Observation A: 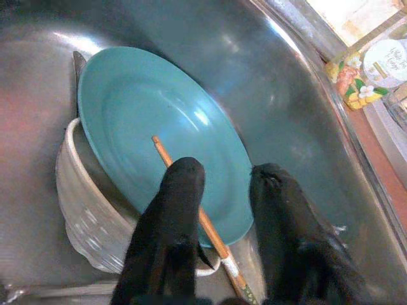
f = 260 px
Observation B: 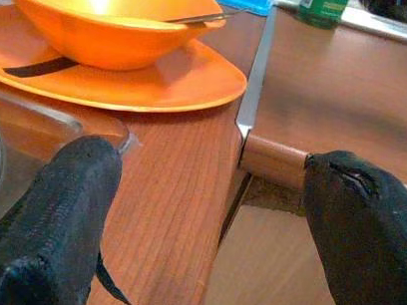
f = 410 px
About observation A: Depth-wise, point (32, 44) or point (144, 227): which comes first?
point (144, 227)

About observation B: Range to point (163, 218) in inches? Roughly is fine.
~8 inches

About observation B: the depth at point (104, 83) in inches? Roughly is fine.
~12 inches

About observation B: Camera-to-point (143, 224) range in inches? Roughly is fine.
~8 inches

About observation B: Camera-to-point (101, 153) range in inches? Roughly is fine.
~4 inches

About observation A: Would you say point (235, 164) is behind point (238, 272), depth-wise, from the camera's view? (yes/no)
yes

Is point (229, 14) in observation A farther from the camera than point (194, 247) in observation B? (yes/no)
yes

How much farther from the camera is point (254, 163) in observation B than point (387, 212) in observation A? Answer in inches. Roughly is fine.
3 inches

